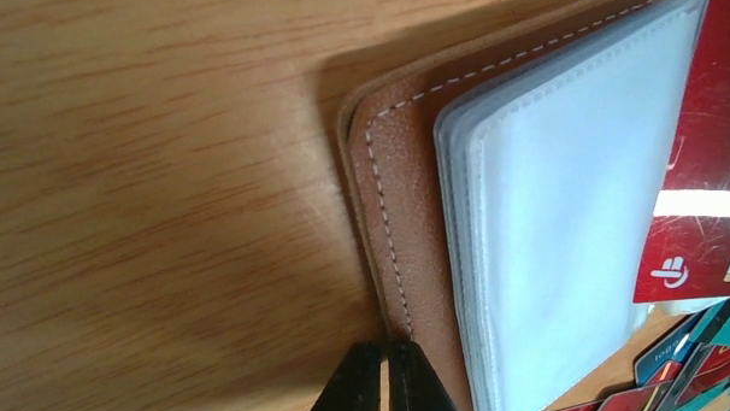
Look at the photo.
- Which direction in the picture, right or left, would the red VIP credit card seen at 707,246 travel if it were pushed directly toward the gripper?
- left
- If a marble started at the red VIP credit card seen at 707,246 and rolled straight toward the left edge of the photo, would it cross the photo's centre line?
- yes
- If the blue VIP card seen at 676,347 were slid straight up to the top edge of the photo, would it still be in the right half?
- yes
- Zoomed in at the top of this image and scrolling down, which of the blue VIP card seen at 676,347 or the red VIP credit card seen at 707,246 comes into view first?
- the red VIP credit card
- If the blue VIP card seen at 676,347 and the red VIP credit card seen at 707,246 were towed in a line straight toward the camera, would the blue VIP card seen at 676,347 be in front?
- no
